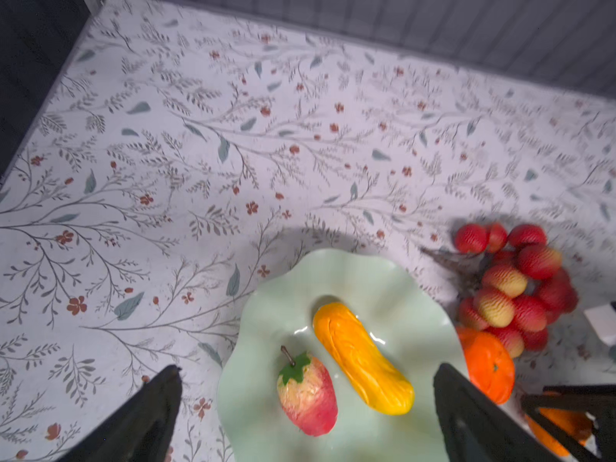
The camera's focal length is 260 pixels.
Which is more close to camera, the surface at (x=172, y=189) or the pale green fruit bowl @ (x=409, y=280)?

the pale green fruit bowl @ (x=409, y=280)

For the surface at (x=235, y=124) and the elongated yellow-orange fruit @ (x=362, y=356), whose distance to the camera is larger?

the surface at (x=235, y=124)

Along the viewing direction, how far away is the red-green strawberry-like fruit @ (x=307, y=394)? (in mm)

228 mm

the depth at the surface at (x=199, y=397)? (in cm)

26.0 cm

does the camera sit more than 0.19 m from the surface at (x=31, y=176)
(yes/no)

yes

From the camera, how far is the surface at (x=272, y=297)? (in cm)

24.9 cm

